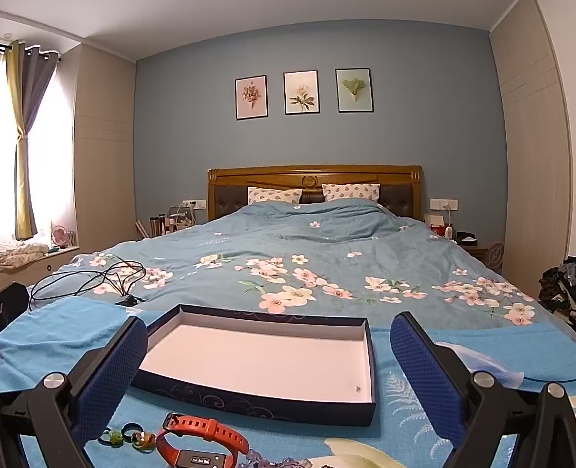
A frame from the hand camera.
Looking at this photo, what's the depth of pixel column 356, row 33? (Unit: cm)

216.2 cm

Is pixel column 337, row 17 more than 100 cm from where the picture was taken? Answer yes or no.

yes

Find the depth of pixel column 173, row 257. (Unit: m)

1.184 m

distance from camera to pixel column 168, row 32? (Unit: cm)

215.9 cm

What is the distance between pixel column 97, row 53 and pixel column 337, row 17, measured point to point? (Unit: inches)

89.6 in

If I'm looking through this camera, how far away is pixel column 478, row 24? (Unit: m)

1.808 m

